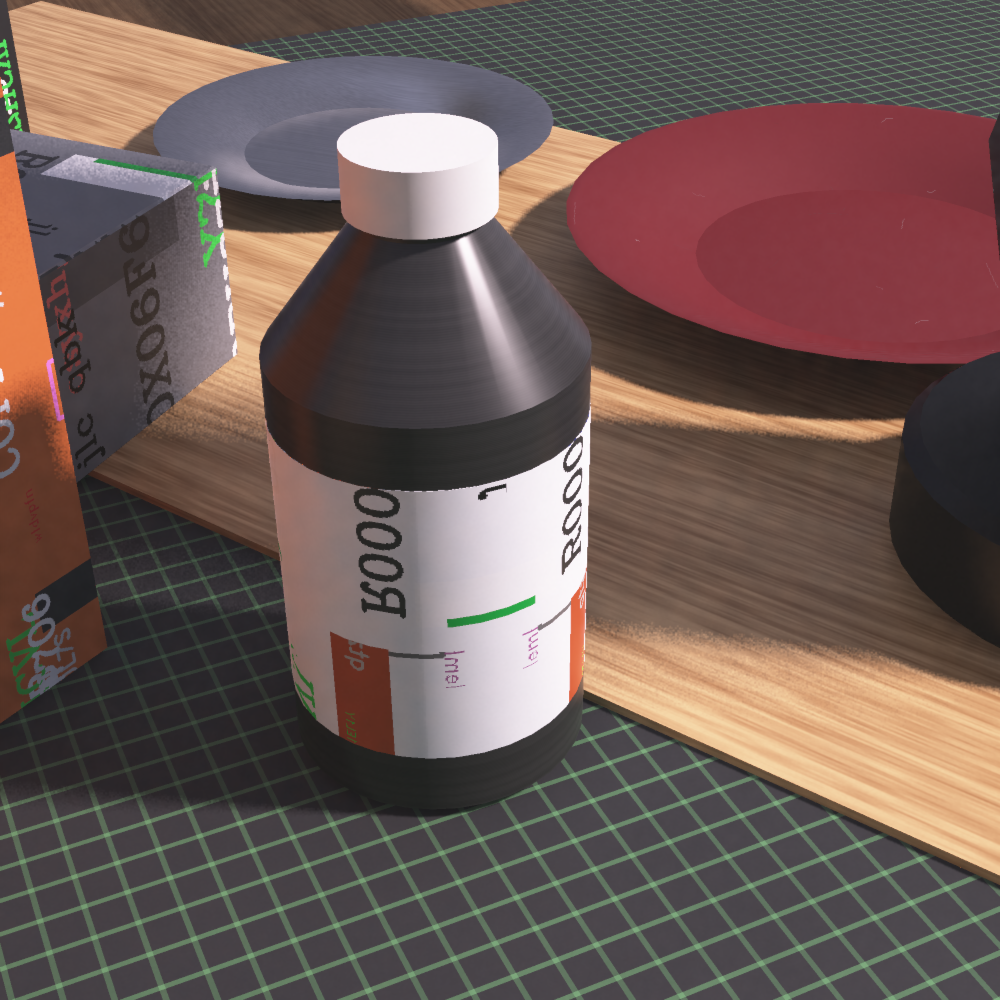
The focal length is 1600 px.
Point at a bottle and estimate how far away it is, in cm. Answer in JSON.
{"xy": [430, 480], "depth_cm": 30.1}
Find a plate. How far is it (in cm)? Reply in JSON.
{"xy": [321, 100], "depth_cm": 69.8}
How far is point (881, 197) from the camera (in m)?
0.611
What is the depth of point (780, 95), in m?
0.724
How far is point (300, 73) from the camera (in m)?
0.708
